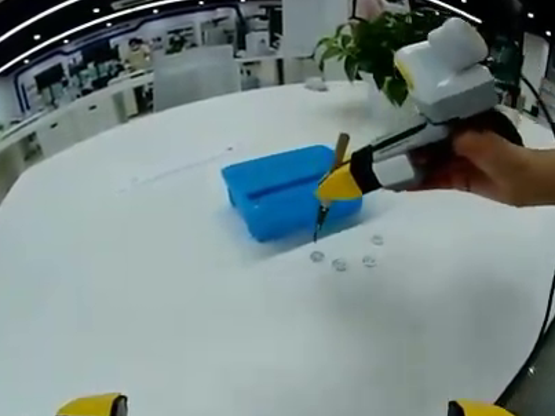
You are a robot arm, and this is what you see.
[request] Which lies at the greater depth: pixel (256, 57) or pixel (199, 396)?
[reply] Pixel (256, 57)
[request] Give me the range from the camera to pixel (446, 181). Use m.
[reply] 0.240 metres
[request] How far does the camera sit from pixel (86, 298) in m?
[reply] 0.289 metres
